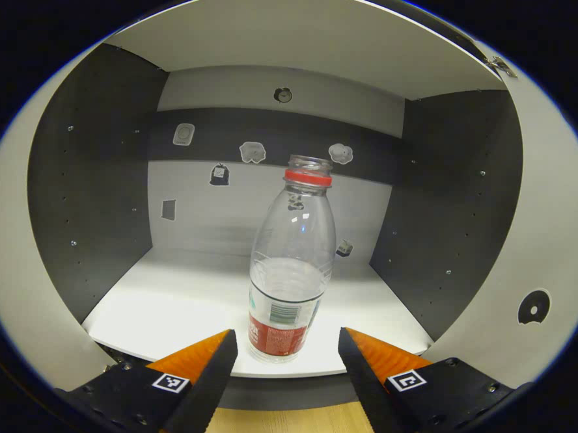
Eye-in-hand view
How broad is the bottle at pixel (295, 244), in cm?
5.6
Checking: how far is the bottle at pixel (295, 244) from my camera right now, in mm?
125
